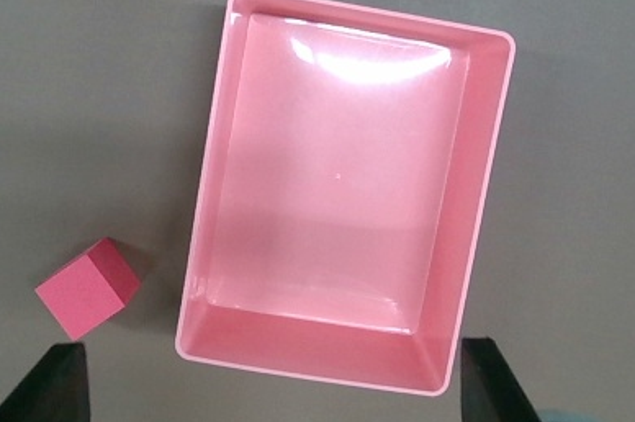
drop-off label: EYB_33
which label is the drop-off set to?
EYB_33
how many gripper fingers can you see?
two
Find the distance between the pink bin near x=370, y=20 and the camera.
55.0 centimetres
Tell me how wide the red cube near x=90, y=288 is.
8.1 centimetres
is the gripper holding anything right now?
No, there's nothing between its fingers.
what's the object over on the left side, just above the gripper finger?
a pink cube
